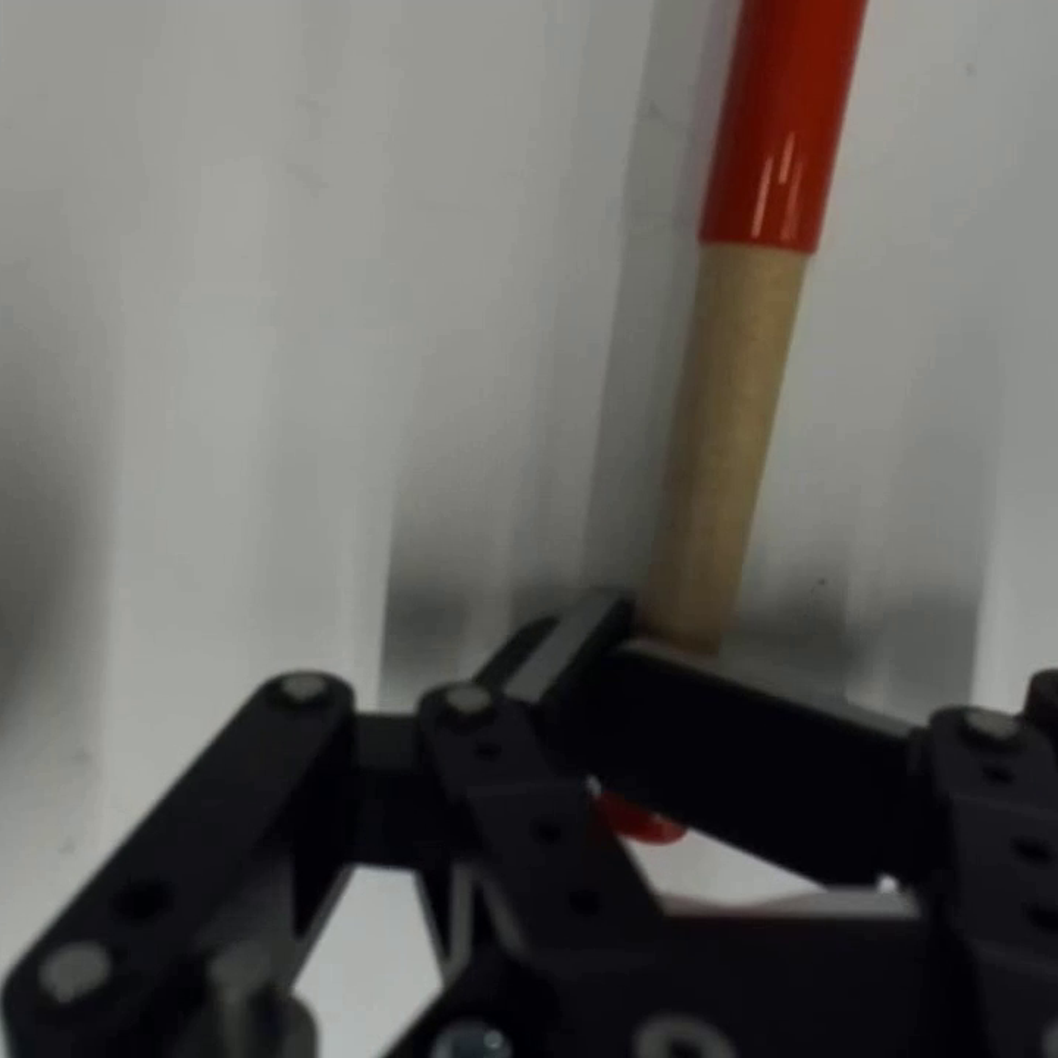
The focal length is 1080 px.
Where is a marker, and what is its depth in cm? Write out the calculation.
Location: (745, 309)
Edges: (694, 309), (793, 329)
Span in the image = √((793 - 694)² + (329 - 309)²) = 101 px
True span ≈ 1.3 cm
Depth = focal length × true span / span in the image = 1080 × 1.3 / 101 = 13.9 cm
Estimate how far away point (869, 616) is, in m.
0.160
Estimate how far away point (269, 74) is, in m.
0.157
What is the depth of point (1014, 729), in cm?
12.2
